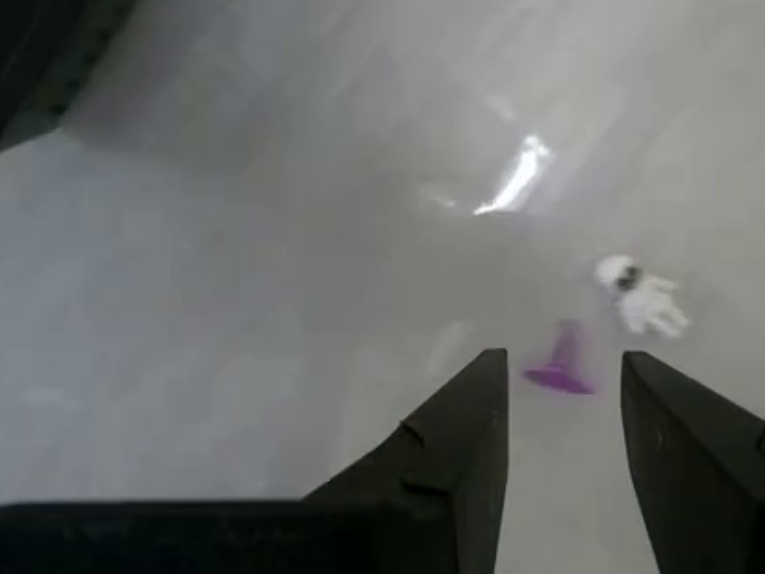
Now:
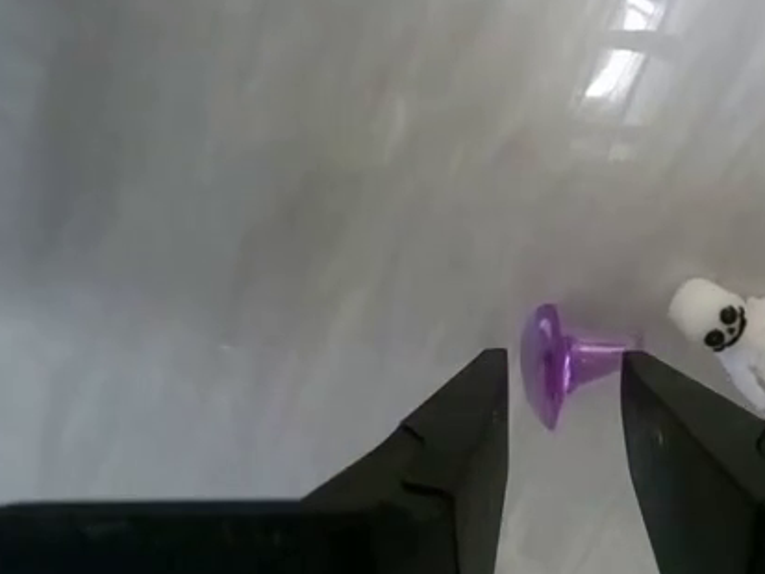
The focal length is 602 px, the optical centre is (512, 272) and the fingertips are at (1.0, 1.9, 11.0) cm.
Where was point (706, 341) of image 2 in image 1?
[616, 284]
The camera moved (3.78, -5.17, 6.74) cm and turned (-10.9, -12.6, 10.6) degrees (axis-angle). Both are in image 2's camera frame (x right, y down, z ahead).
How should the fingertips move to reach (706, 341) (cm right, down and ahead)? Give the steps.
In image 1: (616, 284)
Lens distortion: small
Without the rotation = (616, 284) rotated by (10.9, 12.6, -10.6) degrees = (752, 131)
Parallax in y = 131 - 341 = -210 px
Pixels from centre = 131 - 272 = -141 px
Depth = (focal length × move down - pixels from centre × move ahead) / parallax = (602 × (-5.17) - (-141) × 6.74) / (-210) = (-3112.34 - (-950.34)) / (-210) = -2162 / (-210) = 10.3 cm
Right of the camera = (x - centre x) × depth / focal length = (706 - 512) × 10.3 / 602 = 3.3 cm
Down from the camera = (y - centre y) × depth / focal length = (341 - 272) × 10.3 / 602 = 1.2 cm
Offset = (right, down, depth) - fingertips = (3.3, 1.2, 10.3) - (1.0, 1.9, 11.0) = (2.3, -0.7, -0.7) cm
Between the fingers? maybe
